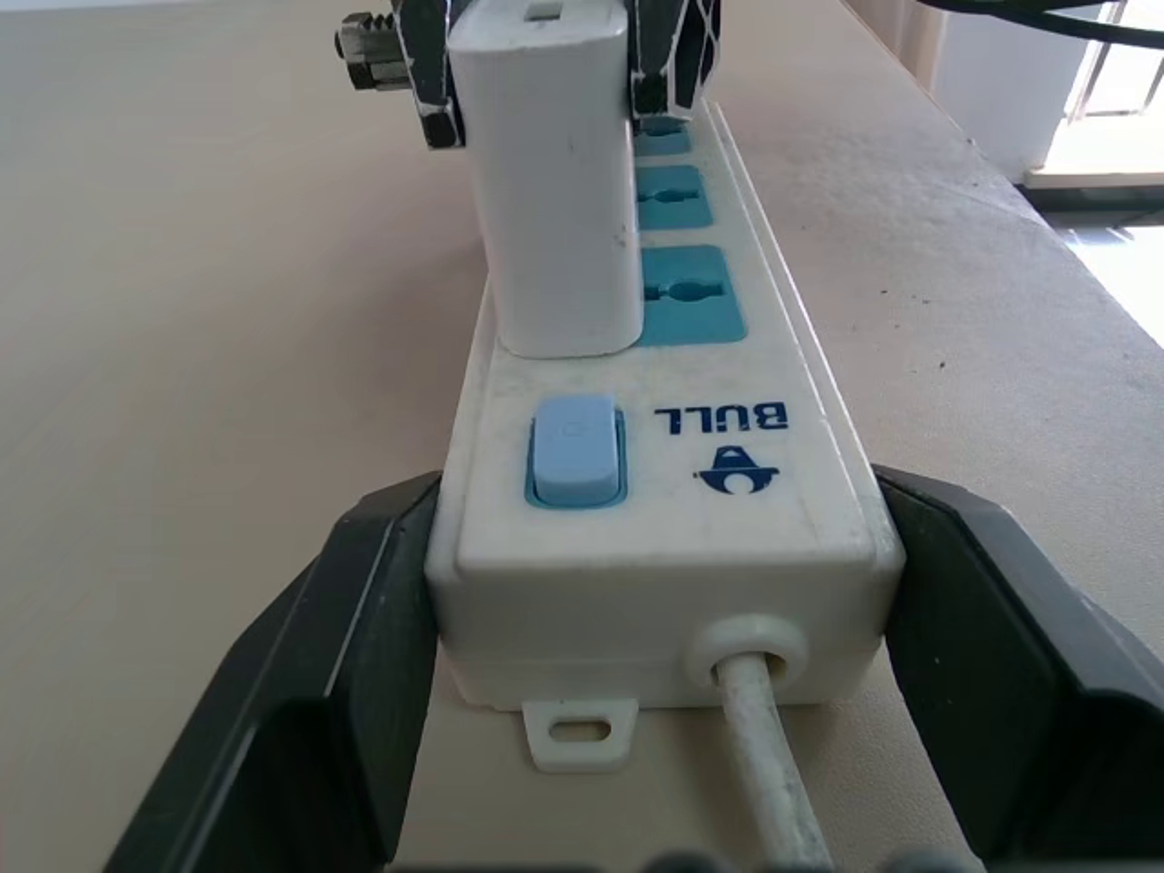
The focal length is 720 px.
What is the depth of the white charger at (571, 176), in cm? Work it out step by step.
Physical size: about 2.2 cm
Edge pixels: (473, 181), (633, 173)
Size in the image = sqrt((633 - 473)^2 + (181 - 173)^2) = 160 px
Depth = focal length * physical size / size in the image = 720 * 2.2 / 160 = 9.9 cm
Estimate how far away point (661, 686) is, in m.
0.10
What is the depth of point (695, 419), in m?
0.10
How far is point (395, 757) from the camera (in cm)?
7.3
